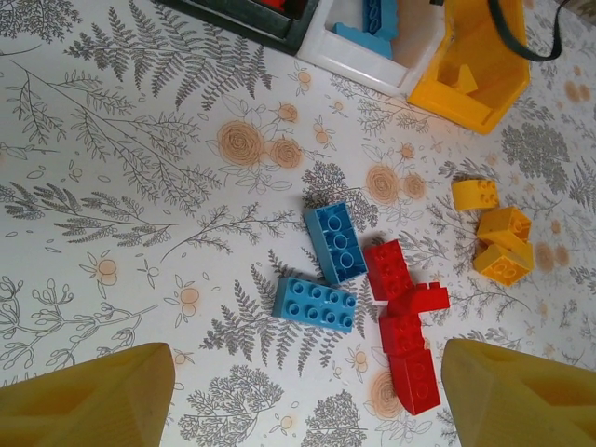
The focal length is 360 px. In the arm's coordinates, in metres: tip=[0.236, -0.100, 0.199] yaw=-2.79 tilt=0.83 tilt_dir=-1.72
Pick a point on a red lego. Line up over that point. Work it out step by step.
Red lego: pixel (389, 278)
Where the gripper would land: (185, 333)
Error right in the image ≈ 0.169 m
Error up in the image ≈ 0.041 m
Image right, in the arm's axes = (cos(yaw), sin(yaw)) = (cos(-2.79), sin(-2.79)) = (-0.939, -0.344)
Image up, in the arm's axes = (-sin(yaw), cos(yaw)) = (0.344, -0.939)
Move = error right × image right + error up × image up = 0.169 × (-0.939, -0.344) + 0.041 × (0.344, -0.939) = (-0.145, -0.097) m
New position = tip + move = (0.236, -0.100) + (-0.145, -0.097) = (0.091, -0.197) m
Distance to move = √((-0.145)² + (-0.097)²) = 0.174 m
Lined up before moving (within 0.02 m)? 0.174 ≥ 0.02, so no
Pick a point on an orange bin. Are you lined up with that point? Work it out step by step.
Orange bin: pixel (475, 78)
Where the gripper would land: (185, 333)
Error right in the image ≈ 0.312 m
Error up in the image ≈ 0.283 m
Image right, in the arm's axes = (cos(yaw), sin(yaw)) = (cos(-2.79), sin(-2.79)) = (-0.939, -0.344)
Image up, in the arm's axes = (-sin(yaw), cos(yaw)) = (0.344, -0.939)
Move = error right × image right + error up × image up = 0.312 × (-0.939, -0.344) + 0.283 × (0.344, -0.939) = (-0.196, -0.373) m
New position = tip + move = (0.236, -0.100) + (-0.196, -0.373) = (0.040, -0.473) m
Distance to move = √((-0.196)² + (-0.373)²) = 0.421 m
Lined up (within 0.02 m)? 0.421 ≥ 0.02, so no
